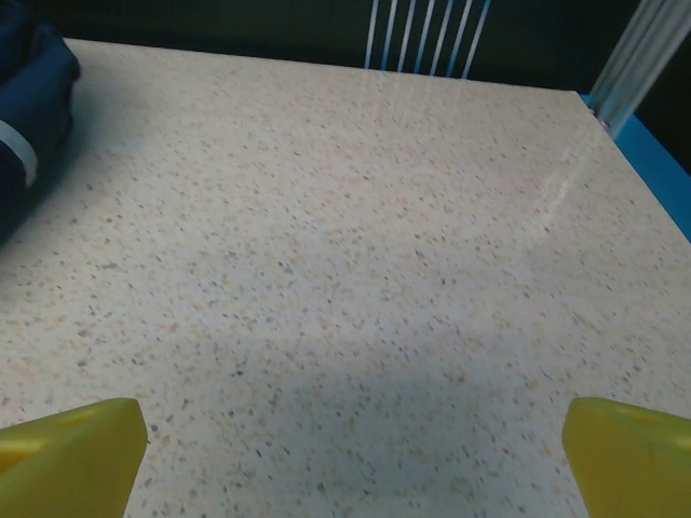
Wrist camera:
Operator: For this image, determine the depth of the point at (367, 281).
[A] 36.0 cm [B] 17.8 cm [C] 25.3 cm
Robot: [C] 25.3 cm
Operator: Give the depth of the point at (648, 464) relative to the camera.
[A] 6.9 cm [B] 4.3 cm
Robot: [A] 6.9 cm
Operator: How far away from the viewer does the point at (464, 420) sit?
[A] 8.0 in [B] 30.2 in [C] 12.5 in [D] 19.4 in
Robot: [A] 8.0 in
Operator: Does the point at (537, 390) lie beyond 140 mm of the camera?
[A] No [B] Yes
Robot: [B] Yes
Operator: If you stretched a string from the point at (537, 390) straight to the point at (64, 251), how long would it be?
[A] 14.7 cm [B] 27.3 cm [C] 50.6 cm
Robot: [B] 27.3 cm
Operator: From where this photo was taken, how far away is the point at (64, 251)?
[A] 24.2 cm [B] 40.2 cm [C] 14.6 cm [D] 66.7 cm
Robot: [A] 24.2 cm
